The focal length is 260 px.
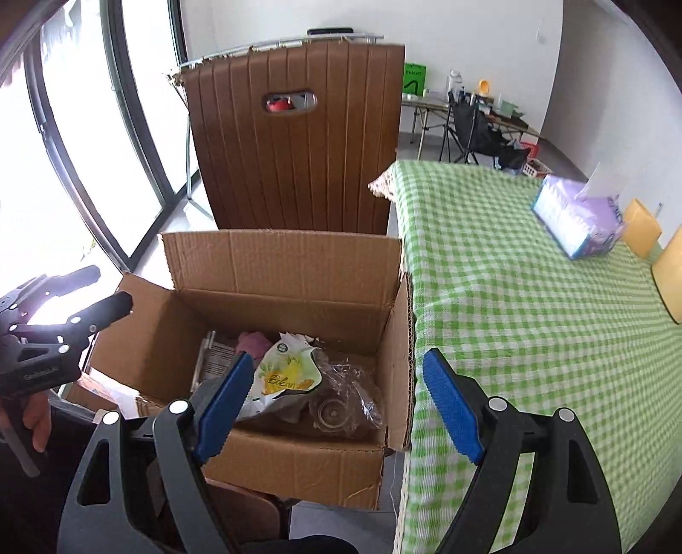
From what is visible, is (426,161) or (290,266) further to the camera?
(426,161)

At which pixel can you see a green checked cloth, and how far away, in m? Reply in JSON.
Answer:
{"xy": [533, 307], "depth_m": 0.193}

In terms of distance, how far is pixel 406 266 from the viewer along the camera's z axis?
0.241m

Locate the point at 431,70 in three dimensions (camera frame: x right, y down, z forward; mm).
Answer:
(732, -1683, 1489)

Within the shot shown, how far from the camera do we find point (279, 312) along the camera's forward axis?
33.1cm

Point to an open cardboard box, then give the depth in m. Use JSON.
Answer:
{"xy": [281, 264], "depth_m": 0.285}

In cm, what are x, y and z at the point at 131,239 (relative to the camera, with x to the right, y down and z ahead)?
(-128.3, -26.3, 123.7)

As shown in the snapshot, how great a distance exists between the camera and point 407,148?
193.8 cm

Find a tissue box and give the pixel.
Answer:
(580, 217)

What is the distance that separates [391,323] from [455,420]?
0.204 metres

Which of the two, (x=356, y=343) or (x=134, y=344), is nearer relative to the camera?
(x=134, y=344)

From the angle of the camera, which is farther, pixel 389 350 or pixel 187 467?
pixel 389 350

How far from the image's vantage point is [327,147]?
41.8 centimetres

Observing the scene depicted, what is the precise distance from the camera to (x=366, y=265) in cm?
27.4

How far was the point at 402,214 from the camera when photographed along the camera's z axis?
0.911 feet

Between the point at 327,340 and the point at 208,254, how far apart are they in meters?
0.216

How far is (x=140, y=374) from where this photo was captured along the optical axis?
247mm

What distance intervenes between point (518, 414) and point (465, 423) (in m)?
0.018

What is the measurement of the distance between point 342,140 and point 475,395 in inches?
17.32

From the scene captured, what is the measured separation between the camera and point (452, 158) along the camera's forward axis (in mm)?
1657
